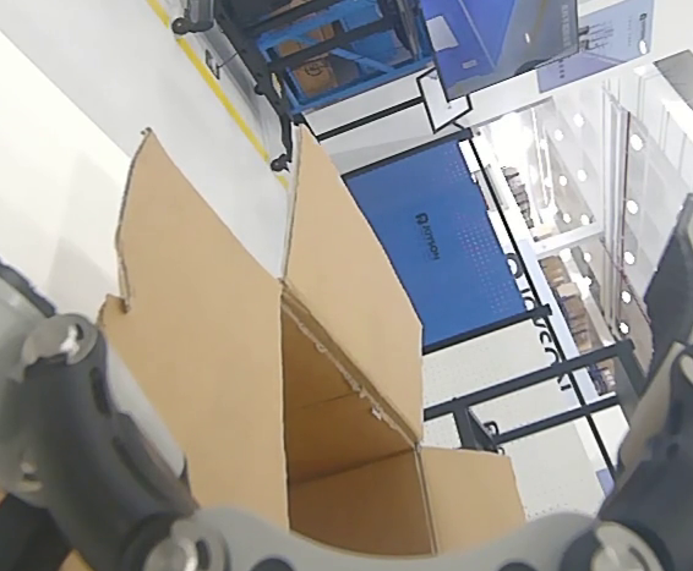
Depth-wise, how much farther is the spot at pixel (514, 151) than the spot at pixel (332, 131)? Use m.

The spot at pixel (514, 151) is farther by 1.49 m.

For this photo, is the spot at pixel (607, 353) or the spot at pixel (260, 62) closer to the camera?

The spot at pixel (607, 353) is the nearer one.

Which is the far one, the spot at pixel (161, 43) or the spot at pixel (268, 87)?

I think the spot at pixel (268, 87).

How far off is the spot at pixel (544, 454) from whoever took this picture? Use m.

The depth is 3.13 m.

